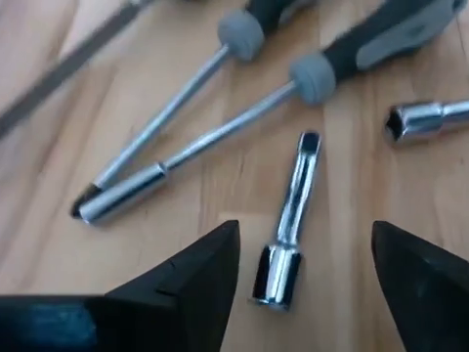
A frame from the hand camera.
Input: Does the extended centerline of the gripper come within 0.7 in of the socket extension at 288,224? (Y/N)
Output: Y
